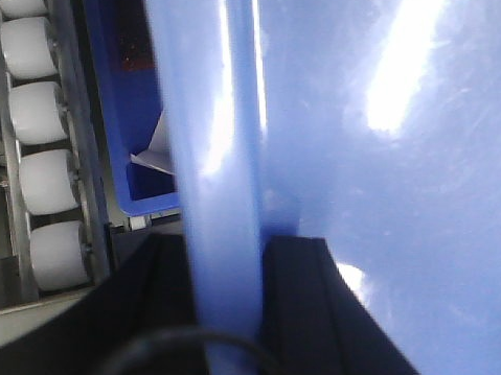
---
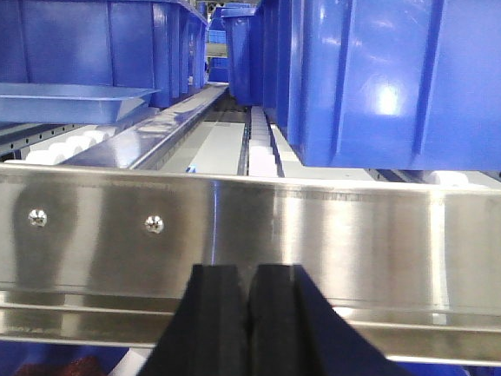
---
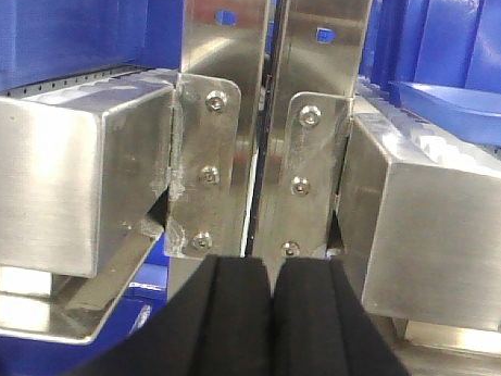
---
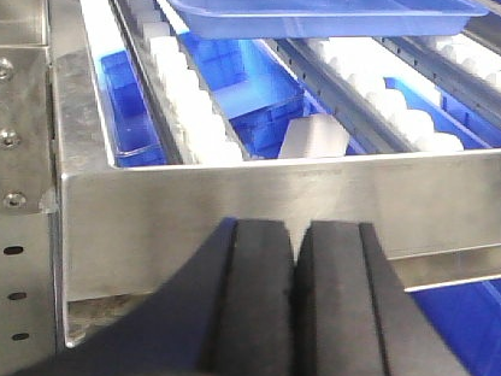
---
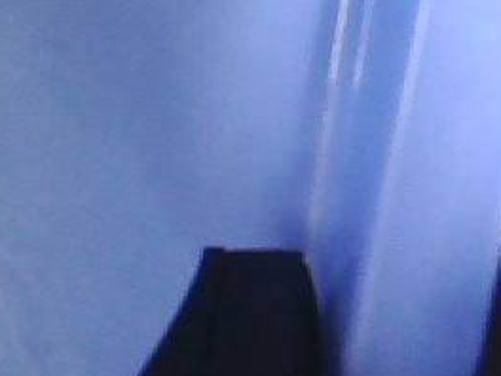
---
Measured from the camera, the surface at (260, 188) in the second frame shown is 0.215 m away.
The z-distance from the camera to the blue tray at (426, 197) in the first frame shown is 0.137 m.
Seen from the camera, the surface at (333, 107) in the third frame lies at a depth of 0.319 m.
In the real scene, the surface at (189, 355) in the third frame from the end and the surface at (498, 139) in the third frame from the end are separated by 0.429 m, point to point.
